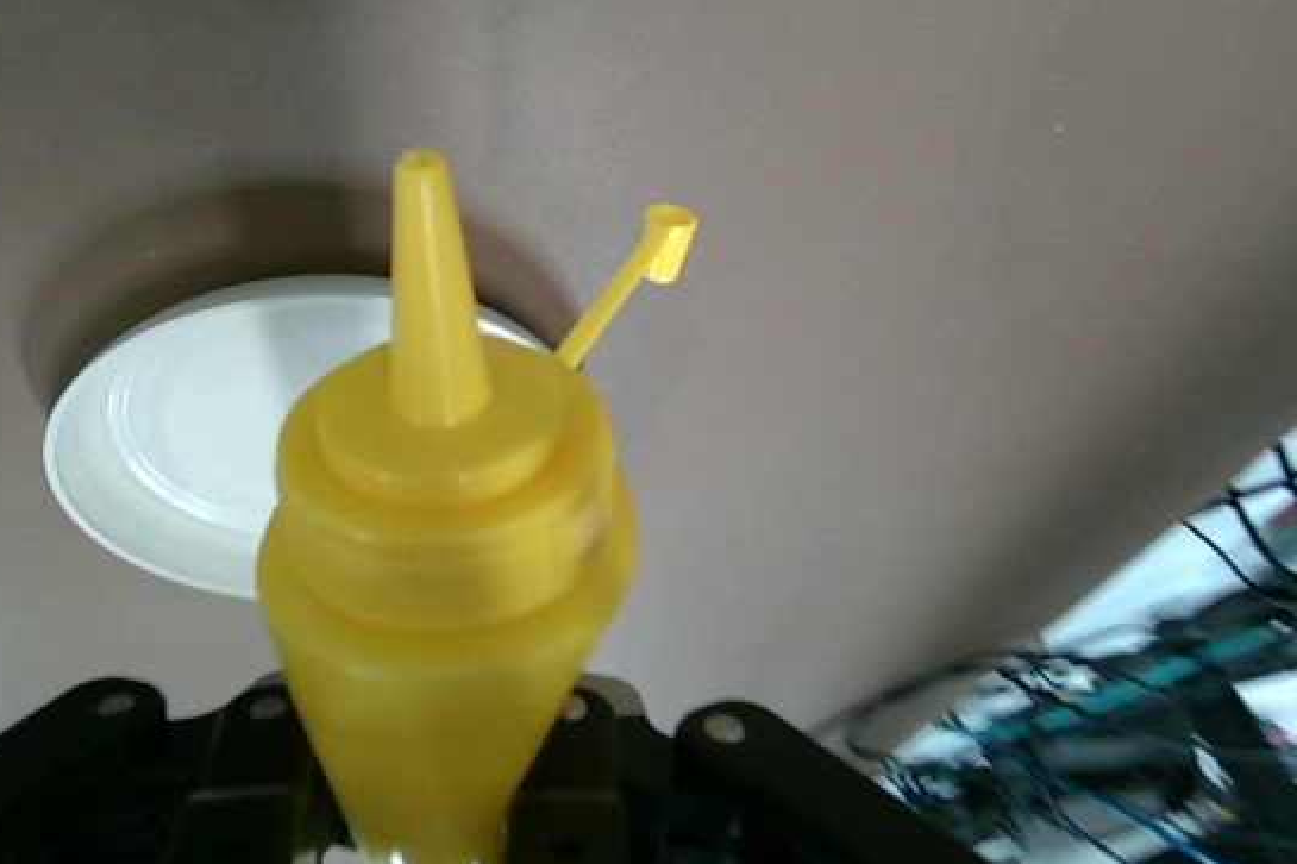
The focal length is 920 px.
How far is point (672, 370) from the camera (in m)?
0.360
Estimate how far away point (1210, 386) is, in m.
0.418
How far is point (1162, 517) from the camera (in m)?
0.513
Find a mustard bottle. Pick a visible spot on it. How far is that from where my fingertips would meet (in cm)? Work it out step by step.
Where the fingertips would meet: at (481, 639), depth ~ 16.4 cm
Mustard bottle: at (448, 551), depth ~ 8.9 cm
Forward = object depth - fingertip depth = 8.9 - 16.4 = -7.5 cm
Right of the fingertips ~ 0.2 cm
Down from the fingertips ~ -3.6 cm
Distance = sqrt(forward**2 + right**2 + down**2) = sqrt((-7.5)**2 + 0.2**2 + (-3.6)**2) = 8.3 cm
